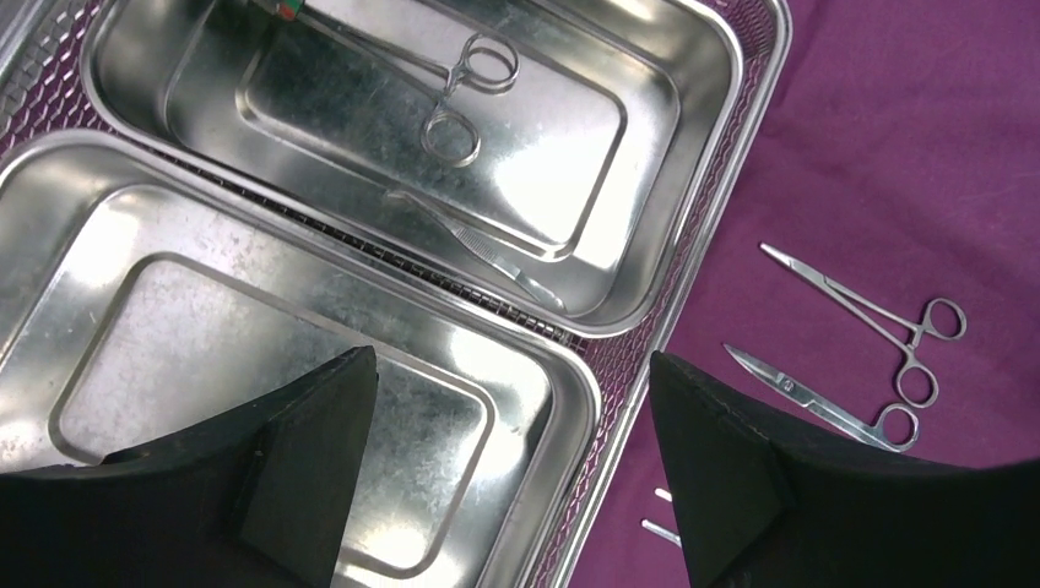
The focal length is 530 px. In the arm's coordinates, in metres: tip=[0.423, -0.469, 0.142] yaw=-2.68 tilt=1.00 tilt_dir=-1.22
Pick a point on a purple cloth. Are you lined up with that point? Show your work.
Purple cloth: pixel (886, 190)
Spot straight below the gripper: (476, 360)
Offset right in the picture ≈ 0.241 m
Offset up in the picture ≈ 0.098 m
Picture right, in the arm's axes = (cos(yaw), sin(yaw)) = (cos(-2.68), sin(-2.68)) = (-0.895, -0.445)
Picture up, in the arm's axes = (-sin(yaw), cos(yaw)) = (0.445, -0.895)
Move = offset right × picture right + offset up × picture up = 0.241 × (-0.895, -0.445) + 0.098 × (0.445, -0.895) = (-0.172, -0.195) m
Goal = tip + move = (0.423, -0.469) + (-0.172, -0.195) = (0.251, -0.664) m
Length of the move = √((-0.172)² + (-0.195)²) = 0.260 m
Lined up (within 0.02 m)? 0.260 ≥ 0.02, so no
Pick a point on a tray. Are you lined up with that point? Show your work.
Tray: pixel (182, 300)
Spot straight below the gripper: (476, 360)
Offset right in the picture ≈ -0.131 m
Offset up in the picture ≈ 0.027 m
Picture right, in the arm's axes = (cos(yaw), sin(yaw)) = (cos(-2.68), sin(-2.68)) = (-0.895, -0.445)
Picture up, in the arm's axes = (-sin(yaw), cos(yaw)) = (0.445, -0.895)
Move = offset right × picture right + offset up × picture up = -0.131 × (-0.895, -0.445) + 0.027 × (0.445, -0.895) = (0.129, 0.034) m
Goal = tip + move = (0.423, -0.469) + (0.129, 0.034) = (0.552, -0.435) m
Length of the move = √(0.129² + 0.034²) = 0.133 m
Lined up (within 0.02 m)? 0.133 ≥ 0.02, so no
